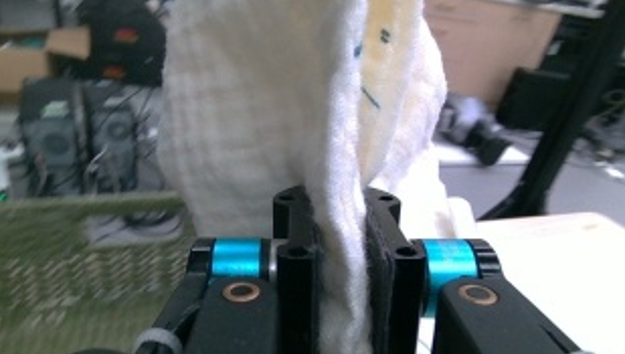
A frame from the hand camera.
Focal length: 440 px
**Question:** How far off is the cloth located at (286, 90) from whoever took this picture?
a. 0.06 metres
b. 0.11 metres
**Answer:** b.

**Question:** Compare the depth of point (506, 31) and the basket located at (21, 284); which is closer to the camera?
a. point (506, 31)
b. the basket located at (21, 284)
**Answer:** b.

**Question:** Tell me the distance from the viewpoint to point (547, 45).
a. 5.52 metres
b. 3.38 metres
**Answer:** b.

**Question:** Please tell me the depth of point (9, 79) as seen from the camera.
a. 2.07 metres
b. 3.39 metres
**Answer:** a.

**Question:** Which is closer to where the photo was taken from, point (611, 136) or point (132, 53)?
a. point (132, 53)
b. point (611, 136)
**Answer:** a.

**Question:** Roughly how much farther back than point (75, 126) is point (492, 189)?
a. 0.91 metres
b. 1.95 metres
**Answer:** a.

